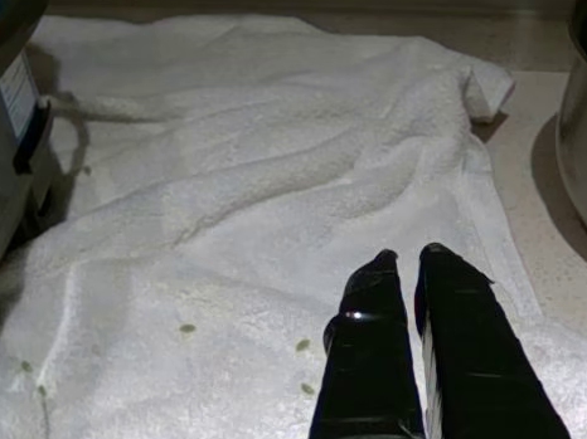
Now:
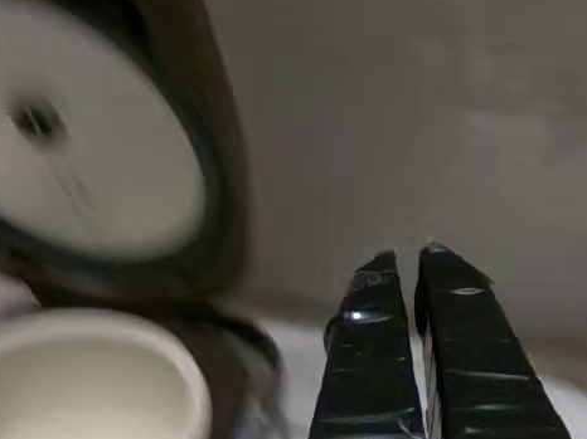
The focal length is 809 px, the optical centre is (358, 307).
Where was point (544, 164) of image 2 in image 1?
out of view
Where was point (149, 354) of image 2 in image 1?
out of view
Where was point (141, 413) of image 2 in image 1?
out of view
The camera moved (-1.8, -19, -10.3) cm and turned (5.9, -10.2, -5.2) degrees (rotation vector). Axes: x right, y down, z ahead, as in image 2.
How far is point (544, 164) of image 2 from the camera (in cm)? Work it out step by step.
Same point in image 1: out of view, so can't triangulate
Depth by eye ~ 62.4 cm
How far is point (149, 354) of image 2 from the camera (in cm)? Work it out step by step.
Same point in image 1: out of view, so can't triangulate
Depth by eye ~ 56.7 cm
